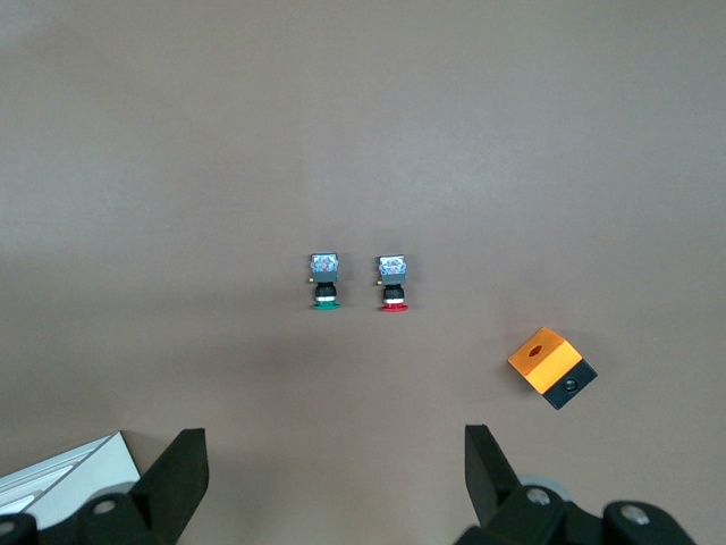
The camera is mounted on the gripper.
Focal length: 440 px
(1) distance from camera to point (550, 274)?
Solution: 62.7 centimeters
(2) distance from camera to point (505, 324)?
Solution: 63.7 centimeters
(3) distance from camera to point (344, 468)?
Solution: 67.2 centimeters
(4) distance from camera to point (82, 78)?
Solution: 60.0 centimeters
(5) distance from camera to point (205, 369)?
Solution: 65.3 centimeters
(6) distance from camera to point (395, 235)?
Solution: 62.3 centimeters
